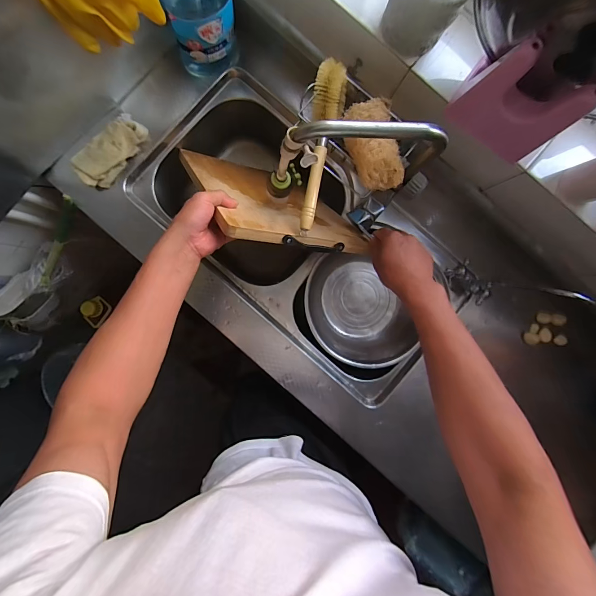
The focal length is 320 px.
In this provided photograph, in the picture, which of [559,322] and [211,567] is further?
[559,322]

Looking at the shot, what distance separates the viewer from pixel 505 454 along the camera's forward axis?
1.156 ft

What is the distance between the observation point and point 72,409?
1.123 ft

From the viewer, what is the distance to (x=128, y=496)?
4.940 feet

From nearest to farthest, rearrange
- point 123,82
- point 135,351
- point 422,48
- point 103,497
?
1. point 103,497
2. point 135,351
3. point 422,48
4. point 123,82

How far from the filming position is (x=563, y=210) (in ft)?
1.753

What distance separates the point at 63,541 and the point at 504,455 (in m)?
0.390

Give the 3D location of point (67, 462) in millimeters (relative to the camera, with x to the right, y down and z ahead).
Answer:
(-200, 139, 280)

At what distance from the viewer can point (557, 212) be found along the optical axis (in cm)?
54.6

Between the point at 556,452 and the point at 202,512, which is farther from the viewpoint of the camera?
the point at 556,452

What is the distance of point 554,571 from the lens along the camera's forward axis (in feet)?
0.915

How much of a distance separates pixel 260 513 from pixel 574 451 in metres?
0.840

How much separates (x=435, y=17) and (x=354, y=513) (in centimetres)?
64.6

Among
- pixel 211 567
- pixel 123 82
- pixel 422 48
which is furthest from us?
pixel 123 82

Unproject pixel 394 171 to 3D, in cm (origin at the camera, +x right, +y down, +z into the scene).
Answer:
(13.2, -17.9, 43.8)

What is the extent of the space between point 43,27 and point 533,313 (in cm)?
99.2

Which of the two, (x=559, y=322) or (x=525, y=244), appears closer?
(x=525, y=244)

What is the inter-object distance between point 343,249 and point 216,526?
1.307 feet

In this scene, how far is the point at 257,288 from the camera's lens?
2.244ft

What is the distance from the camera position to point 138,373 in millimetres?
389

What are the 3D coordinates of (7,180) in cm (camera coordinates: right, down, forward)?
(-54.0, -22.2, 55.1)

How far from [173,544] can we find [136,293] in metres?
0.263

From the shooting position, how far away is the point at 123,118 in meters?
0.610
